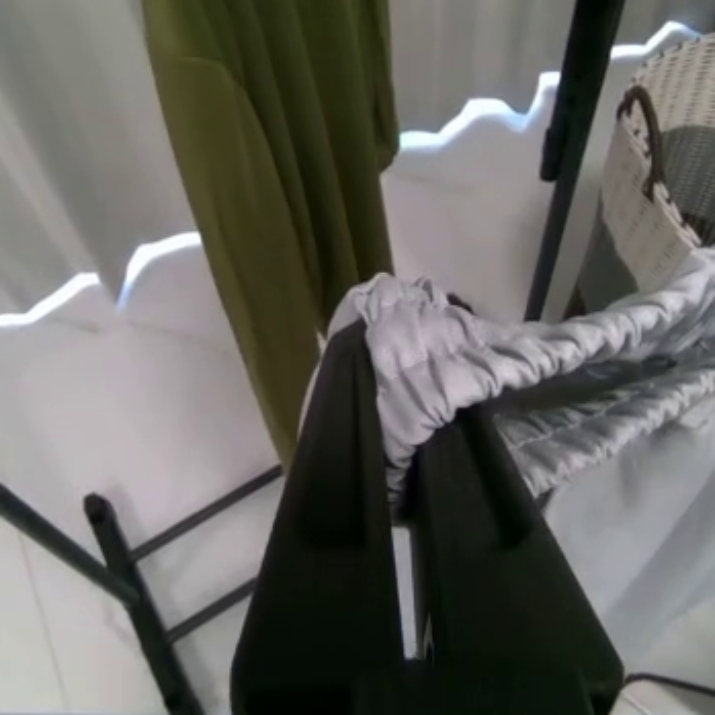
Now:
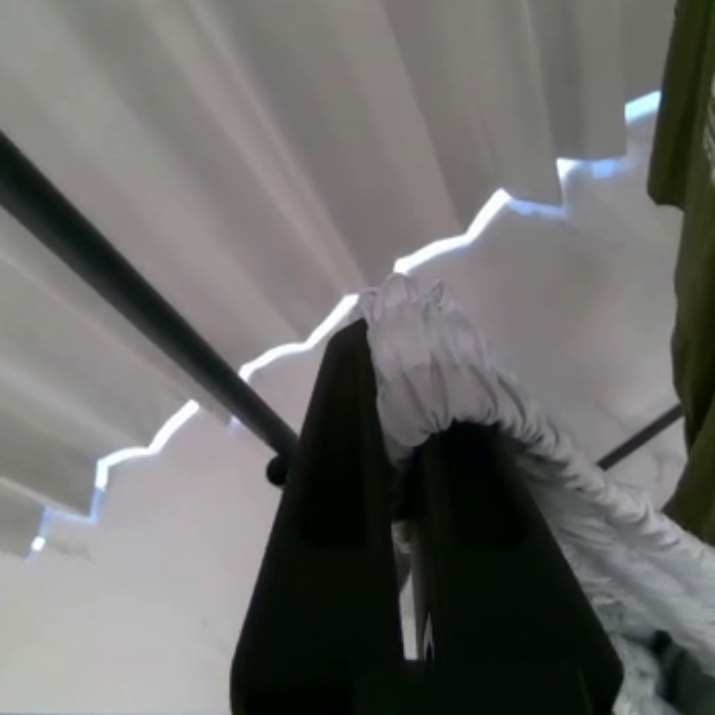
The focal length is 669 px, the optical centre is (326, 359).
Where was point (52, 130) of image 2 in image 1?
out of view
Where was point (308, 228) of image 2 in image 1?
[31, 185]
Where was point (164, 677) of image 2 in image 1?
out of view
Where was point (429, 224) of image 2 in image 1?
[176, 215]
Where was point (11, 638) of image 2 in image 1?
out of view
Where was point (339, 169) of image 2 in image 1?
[68, 126]
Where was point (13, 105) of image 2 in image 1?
out of view
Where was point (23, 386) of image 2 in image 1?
out of view
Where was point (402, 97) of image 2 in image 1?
[141, 64]
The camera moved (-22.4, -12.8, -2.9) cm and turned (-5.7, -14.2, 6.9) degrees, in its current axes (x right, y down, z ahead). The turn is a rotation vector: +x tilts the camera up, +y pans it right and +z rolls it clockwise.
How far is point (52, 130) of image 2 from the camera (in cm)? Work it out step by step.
Same point in image 1: out of view, so can't triangulate
Depth ≈ 90.0 cm
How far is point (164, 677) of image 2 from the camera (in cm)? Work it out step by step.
Same point in image 1: out of view, so can't triangulate
Depth ≈ 123.1 cm
